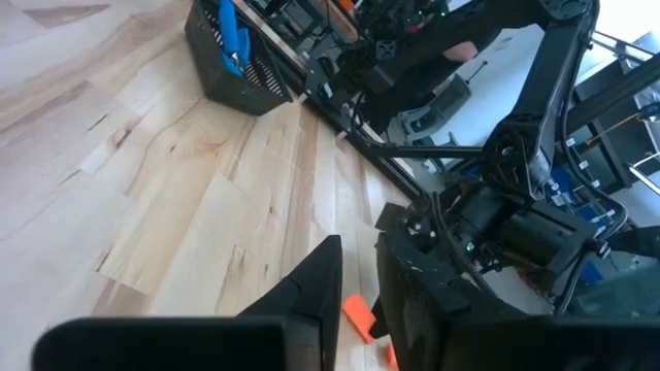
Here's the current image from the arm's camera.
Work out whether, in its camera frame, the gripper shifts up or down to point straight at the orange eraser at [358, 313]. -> Down.
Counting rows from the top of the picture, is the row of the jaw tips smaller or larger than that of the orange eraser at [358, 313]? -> Smaller.
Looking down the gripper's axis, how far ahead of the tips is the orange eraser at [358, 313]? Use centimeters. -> 20.7 cm.
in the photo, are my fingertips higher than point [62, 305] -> Yes.
